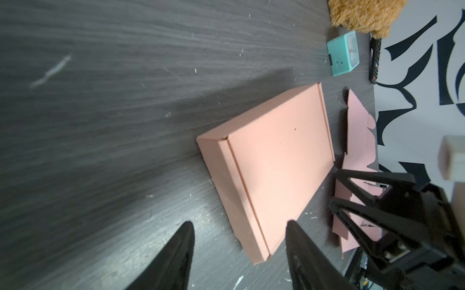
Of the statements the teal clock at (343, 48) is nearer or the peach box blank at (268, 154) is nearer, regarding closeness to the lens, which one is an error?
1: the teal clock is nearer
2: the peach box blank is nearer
1

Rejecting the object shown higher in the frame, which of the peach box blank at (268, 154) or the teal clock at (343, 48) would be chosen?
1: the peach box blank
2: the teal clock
1

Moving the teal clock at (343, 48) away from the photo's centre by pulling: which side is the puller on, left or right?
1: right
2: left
1

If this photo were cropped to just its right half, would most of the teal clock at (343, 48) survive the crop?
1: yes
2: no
1

